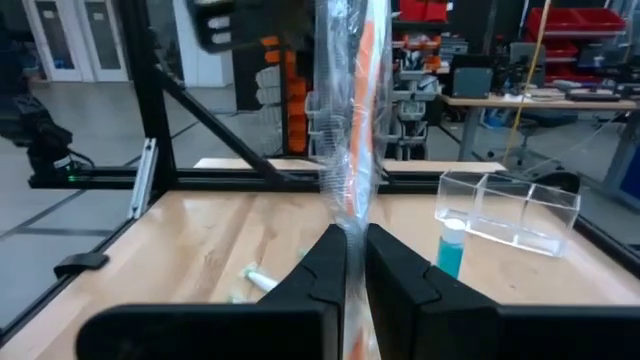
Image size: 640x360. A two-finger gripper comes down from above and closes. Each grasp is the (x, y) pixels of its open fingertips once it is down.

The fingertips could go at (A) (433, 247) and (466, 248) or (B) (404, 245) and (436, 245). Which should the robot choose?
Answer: A

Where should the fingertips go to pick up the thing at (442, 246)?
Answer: [[429, 242], [473, 253]]

